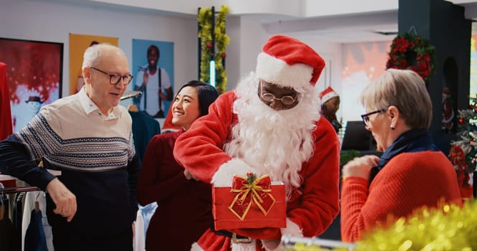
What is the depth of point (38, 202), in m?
2.857
